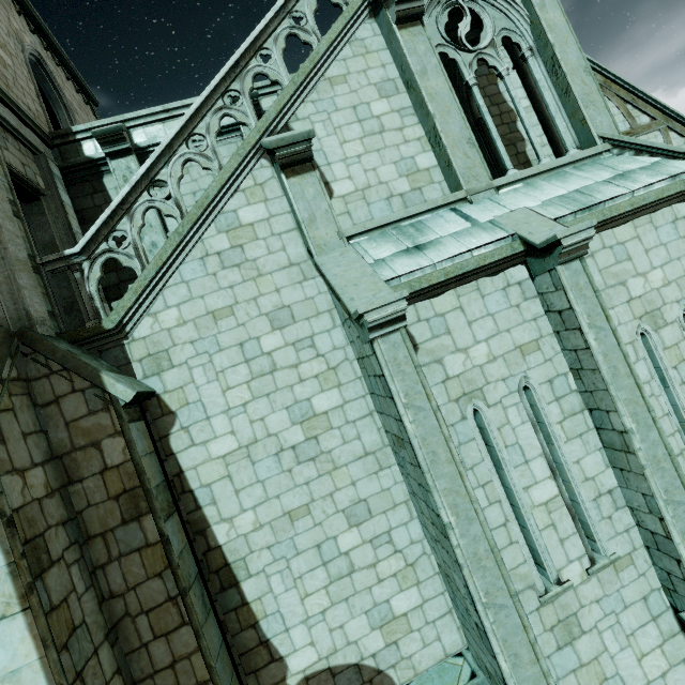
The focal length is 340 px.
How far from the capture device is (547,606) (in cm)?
514

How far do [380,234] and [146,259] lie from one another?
13.3ft

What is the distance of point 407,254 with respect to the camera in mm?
5551

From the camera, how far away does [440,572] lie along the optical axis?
5.77 m

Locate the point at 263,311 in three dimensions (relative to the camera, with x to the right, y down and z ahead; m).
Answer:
(-1.40, -0.54, 6.07)

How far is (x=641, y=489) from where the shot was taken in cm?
514

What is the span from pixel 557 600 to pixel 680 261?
6.18m

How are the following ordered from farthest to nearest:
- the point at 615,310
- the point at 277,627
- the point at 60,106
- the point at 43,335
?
the point at 60,106 → the point at 615,310 → the point at 277,627 → the point at 43,335

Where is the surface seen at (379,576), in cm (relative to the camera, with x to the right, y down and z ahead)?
(63, 398, 583)

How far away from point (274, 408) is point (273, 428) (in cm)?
34

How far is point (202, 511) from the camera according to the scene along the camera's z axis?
557 cm

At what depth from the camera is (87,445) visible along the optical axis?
4824 mm

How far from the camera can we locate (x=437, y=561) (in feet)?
18.7

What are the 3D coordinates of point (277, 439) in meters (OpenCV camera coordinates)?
(-1.11, 1.66, 5.86)

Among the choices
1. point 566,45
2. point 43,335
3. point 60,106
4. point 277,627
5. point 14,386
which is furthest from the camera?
point 60,106

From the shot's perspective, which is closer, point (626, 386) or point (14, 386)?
point (14, 386)

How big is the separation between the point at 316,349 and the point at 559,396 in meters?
4.10

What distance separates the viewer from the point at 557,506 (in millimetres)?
5352

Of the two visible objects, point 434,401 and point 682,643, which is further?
point 682,643

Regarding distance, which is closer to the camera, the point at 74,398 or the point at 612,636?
the point at 74,398

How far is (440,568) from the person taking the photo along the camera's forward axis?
5.67 m

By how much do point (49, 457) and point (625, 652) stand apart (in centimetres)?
884

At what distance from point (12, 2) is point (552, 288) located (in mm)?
16159
